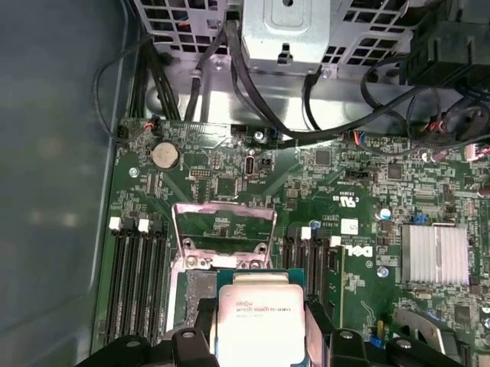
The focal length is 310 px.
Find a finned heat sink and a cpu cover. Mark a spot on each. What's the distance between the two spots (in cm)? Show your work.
Finned heat sink: pixel (435, 255), depth ≈ 22.0 cm
Cpu cover: pixel (223, 208), depth ≈ 23.3 cm
Offset in the image plane ≈ 15.9 cm
Depth offset = 23.3 − 22.0 = 1.3 cm
Total distance = √(offset in the image plane² + depth offset²) = √(15.9² + 1.3²) = 16.0 cm
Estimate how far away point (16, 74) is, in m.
0.134
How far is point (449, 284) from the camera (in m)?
0.228
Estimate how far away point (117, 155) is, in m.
0.237
